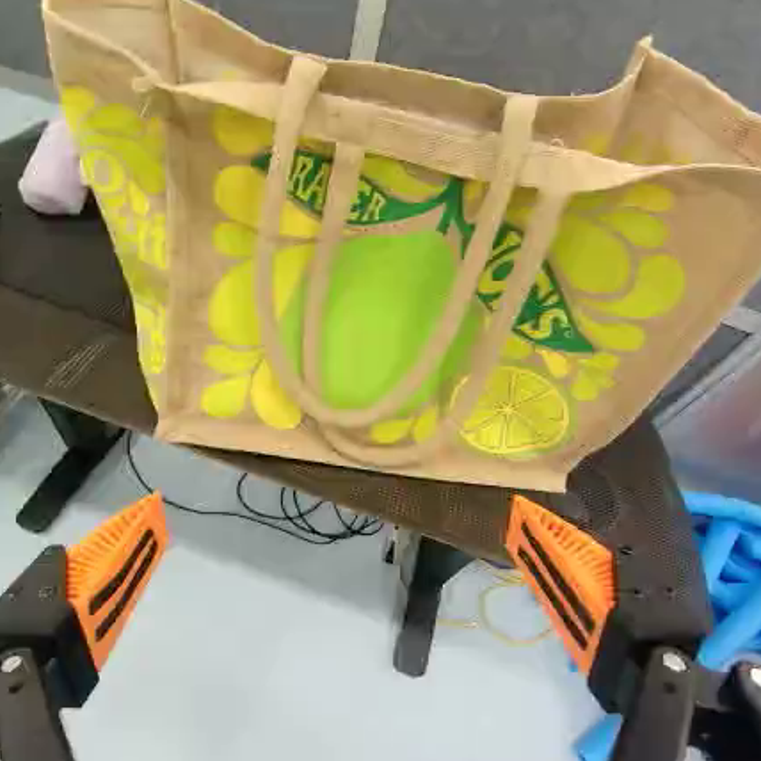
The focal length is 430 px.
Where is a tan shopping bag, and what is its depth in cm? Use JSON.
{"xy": [384, 304], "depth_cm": 38.5}
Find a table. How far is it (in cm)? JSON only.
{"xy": [22, 304], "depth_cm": 50.2}
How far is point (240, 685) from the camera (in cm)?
86.0
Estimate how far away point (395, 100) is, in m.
0.29
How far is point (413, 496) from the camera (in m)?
0.45
